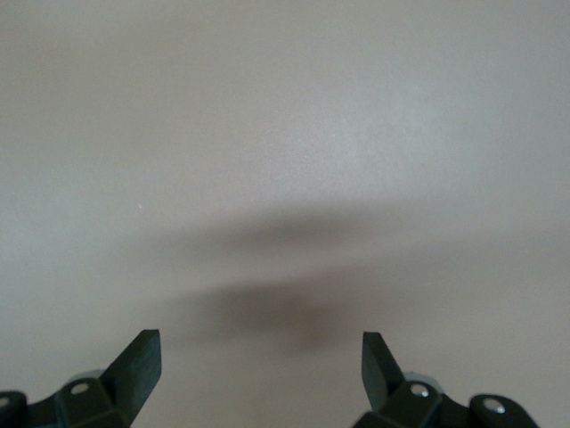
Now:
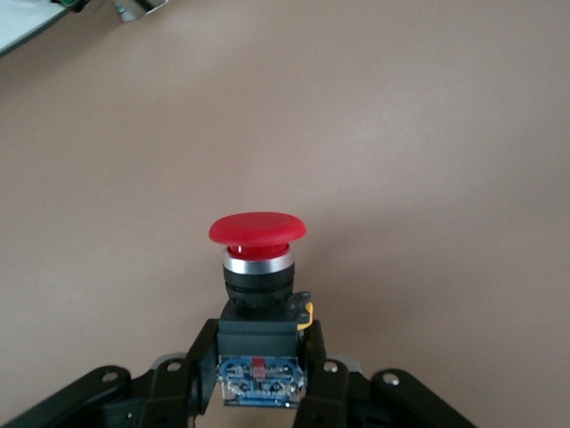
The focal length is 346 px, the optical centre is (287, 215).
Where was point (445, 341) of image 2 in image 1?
[349, 396]
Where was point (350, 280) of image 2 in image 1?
[253, 308]
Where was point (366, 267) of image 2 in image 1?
[274, 297]
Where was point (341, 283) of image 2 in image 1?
[243, 310]
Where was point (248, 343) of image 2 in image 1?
moved
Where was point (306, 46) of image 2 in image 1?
[248, 20]
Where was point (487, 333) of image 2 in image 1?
hidden
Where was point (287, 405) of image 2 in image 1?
moved
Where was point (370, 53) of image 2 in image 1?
[321, 44]
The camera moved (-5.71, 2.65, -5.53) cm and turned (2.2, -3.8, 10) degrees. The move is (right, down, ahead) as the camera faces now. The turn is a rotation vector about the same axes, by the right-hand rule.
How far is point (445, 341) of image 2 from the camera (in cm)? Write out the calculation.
Match in image 1: (349, 396)
Lens distortion: small
With the camera's turn undone = (349, 396) rotated by (-2.2, 3.8, -10) degrees = (408, 400)
Disparity in y = 400 - 341 = 59 px
Pixels from centre = 400 - 215 = 185 px
Depth = (focal length * move down - pixels from centre * move ahead) / disparity = (346 * 2.65 - 185 * (-5.53)) / 59 = (916.9 - (-1023.05)) / 59 = 1939.95 / 59 = 32.9 cm
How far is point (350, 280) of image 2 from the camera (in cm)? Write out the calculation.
Match in image 1: (253, 308)
Lens distortion: small
With the camera's turn undone = (253, 308) rotated by (-2.2, 3.8, -10) degrees = (294, 325)
Disparity in x = 294 - 350 = -56 px
Pixels from centre = 294 - 287 = 7 px
Depth = (focal length * move right - pixels from centre * move ahead) / disparity = (346 * (-5.71) - 7 * (-5.53)) / (-56) = (-1975.66 - (-38.71)) / (-56) = -1936.95 / (-56) = 34.6 cm
